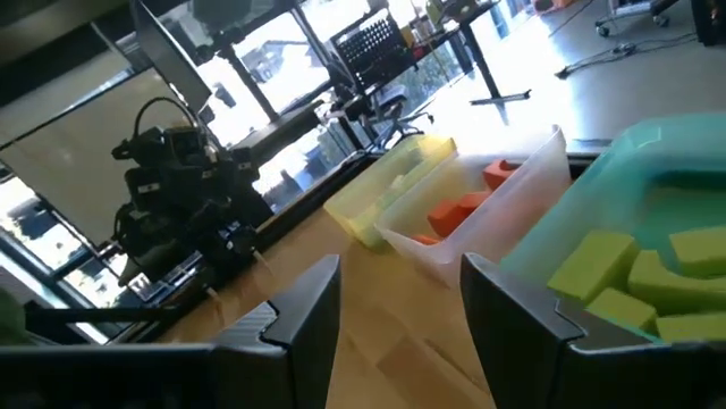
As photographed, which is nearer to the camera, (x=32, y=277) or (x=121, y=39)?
(x=121, y=39)

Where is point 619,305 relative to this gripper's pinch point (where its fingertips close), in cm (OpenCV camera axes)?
(13.7, 4.0, 10.6)

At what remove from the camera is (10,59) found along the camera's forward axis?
2.308m

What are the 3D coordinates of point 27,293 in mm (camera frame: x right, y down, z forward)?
(-2628, 672, 2807)

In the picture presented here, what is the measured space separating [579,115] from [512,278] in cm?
269.3

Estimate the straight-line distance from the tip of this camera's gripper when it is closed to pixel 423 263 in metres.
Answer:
0.265

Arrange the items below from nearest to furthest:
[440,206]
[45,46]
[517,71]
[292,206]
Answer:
[440,206] < [292,206] < [45,46] < [517,71]

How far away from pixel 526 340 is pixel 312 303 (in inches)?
1.64

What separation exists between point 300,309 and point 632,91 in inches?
110.84

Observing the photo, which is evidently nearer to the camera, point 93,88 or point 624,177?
point 624,177

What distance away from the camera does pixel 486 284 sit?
8.6cm

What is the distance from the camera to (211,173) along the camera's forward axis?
59.0cm

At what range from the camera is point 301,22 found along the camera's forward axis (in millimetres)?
3057

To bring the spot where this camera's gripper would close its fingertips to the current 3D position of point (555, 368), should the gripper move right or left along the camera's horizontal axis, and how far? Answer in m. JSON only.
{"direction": "right", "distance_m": 0.021}

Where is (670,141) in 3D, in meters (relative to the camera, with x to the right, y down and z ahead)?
(0.234, -0.050, 0.283)

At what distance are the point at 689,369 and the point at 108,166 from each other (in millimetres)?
3115

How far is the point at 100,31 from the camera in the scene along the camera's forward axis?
2.464m

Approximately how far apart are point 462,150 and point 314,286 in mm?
449

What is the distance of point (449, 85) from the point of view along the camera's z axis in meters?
3.694

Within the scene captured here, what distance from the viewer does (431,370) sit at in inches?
11.50

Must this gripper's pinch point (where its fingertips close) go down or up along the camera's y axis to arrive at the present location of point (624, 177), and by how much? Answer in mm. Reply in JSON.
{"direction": "up", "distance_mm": 42}

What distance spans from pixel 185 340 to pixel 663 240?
0.651m

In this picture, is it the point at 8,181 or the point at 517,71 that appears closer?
the point at 8,181

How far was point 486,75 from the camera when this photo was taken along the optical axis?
3563mm

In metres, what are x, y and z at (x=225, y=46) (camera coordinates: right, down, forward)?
(-0.719, -0.800, 1.828)

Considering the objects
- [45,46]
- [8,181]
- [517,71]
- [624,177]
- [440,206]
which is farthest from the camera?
[517,71]

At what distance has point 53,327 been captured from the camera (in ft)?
2.021
